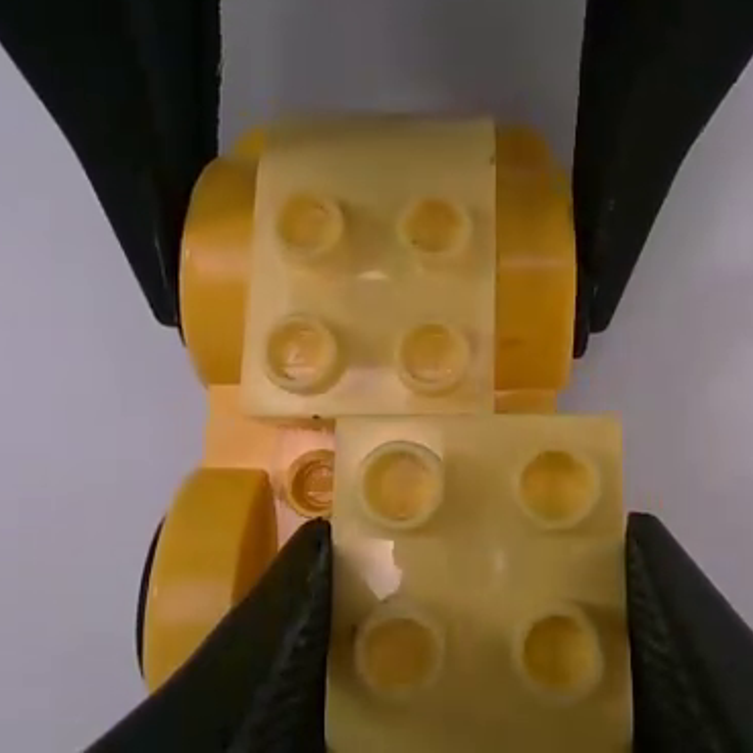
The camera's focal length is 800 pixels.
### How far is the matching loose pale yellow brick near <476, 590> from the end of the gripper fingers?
It measures 0.013 meters.

